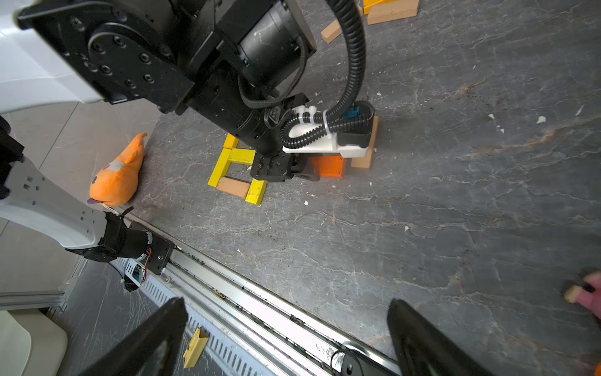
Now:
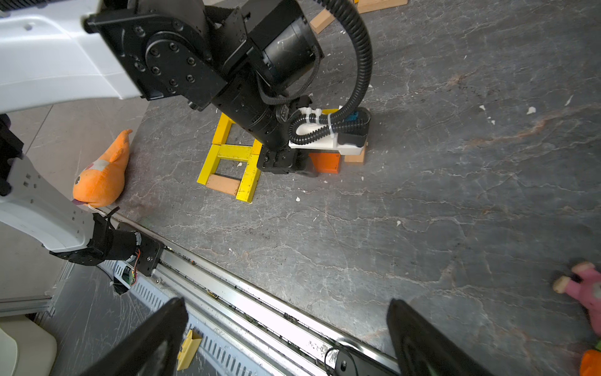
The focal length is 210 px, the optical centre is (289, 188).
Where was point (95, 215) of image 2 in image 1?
[108, 214]
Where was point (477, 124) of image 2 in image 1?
[486, 132]
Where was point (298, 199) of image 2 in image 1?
[306, 203]
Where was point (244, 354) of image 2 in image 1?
[250, 355]
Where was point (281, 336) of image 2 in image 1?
[287, 338]
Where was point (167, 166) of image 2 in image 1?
[179, 168]
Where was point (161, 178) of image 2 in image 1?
[173, 180]
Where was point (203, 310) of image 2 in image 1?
[210, 310]
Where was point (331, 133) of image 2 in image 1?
moved
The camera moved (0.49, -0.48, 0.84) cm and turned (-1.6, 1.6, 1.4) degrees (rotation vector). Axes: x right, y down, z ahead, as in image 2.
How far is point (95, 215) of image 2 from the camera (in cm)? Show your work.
Same point in image 1: (108, 214)
Lens distortion: small
Corrected for the turn = (108, 214) rotated by (1.6, -1.6, -1.4) degrees = (99, 213)
Parallax in x = 99 − 95 = 4 px, too small to triangulate
Depth by eye ≈ 42.5 cm
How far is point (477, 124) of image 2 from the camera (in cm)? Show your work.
Same point in image 1: (486, 132)
Lens distortion: small
Corrected for the turn = (486, 132) rotated by (1.6, -1.6, -1.4) degrees = (475, 123)
Parallax in x = 475 − 477 = -2 px, too small to triangulate
Depth by eye ≈ 28.7 cm
